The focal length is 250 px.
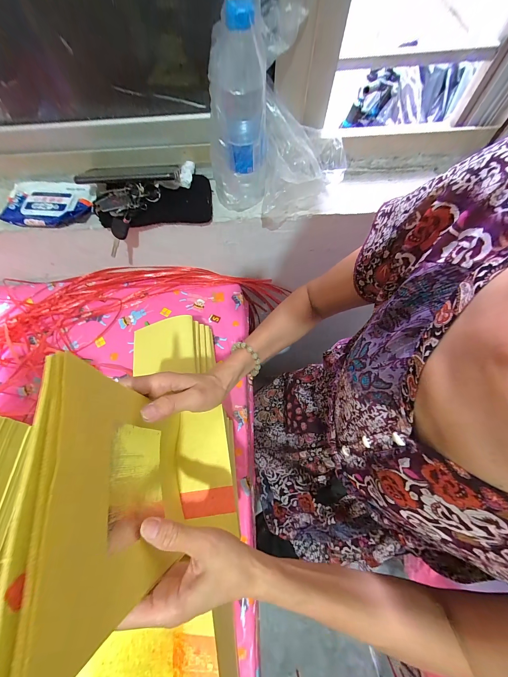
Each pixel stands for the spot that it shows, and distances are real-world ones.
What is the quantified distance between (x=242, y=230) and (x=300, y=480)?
0.524 m

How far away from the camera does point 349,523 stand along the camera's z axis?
1.412ft

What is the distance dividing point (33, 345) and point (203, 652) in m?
0.573

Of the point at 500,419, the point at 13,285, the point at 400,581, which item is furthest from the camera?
the point at 13,285

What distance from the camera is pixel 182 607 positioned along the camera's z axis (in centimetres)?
17.9

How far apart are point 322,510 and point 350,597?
27.0 centimetres

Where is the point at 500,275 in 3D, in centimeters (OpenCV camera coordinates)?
(15.8, -4.0, 17.8)

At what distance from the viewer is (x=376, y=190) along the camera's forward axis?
50.5 cm

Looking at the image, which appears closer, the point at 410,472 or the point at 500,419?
the point at 500,419

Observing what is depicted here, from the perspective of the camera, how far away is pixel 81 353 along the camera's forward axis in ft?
1.629

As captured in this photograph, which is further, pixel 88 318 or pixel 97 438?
pixel 88 318

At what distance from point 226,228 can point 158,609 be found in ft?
1.697

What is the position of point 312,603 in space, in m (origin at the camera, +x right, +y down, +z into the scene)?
(0.052, 0.240, 0.218)

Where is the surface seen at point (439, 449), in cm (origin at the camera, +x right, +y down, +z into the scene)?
(14.2, 8.7, 20.0)

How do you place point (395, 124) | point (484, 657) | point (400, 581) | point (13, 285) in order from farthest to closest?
point (395, 124)
point (13, 285)
point (400, 581)
point (484, 657)

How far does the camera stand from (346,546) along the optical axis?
465 mm

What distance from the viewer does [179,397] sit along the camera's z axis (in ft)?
0.828

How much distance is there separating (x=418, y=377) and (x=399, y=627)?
0.238 m

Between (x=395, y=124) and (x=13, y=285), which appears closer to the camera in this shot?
(x=13, y=285)

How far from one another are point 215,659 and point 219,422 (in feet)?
0.765

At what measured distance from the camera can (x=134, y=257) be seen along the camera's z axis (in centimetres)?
53.6

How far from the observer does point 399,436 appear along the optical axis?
0.236 m

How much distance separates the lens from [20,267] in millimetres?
550
